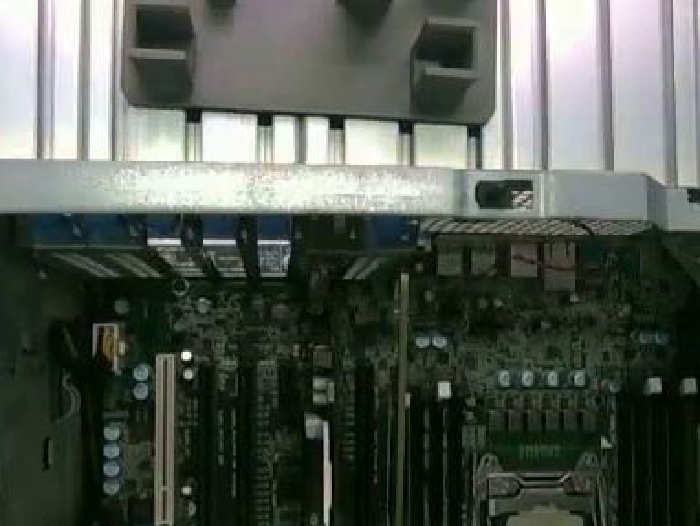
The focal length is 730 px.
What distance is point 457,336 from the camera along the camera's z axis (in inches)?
15.38

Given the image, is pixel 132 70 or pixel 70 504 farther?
pixel 132 70

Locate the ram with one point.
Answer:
(400, 433)

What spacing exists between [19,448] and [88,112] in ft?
0.66

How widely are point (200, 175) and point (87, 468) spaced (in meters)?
0.20

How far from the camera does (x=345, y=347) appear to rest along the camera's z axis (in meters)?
0.39

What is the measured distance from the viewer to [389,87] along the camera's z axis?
0.42 meters

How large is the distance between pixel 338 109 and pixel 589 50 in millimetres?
154

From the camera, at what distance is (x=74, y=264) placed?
12.35 inches

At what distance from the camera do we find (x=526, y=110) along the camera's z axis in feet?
1.40

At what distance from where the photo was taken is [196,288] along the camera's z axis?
38.1 centimetres

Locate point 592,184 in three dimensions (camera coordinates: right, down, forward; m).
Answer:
(0.082, -0.026, 0.248)

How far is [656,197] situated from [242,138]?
231mm

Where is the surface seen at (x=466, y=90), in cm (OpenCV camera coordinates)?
(6.6, -9.7, 42.1)

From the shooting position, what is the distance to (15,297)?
272 millimetres

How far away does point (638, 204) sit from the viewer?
24.9cm

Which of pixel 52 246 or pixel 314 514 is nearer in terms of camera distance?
pixel 52 246
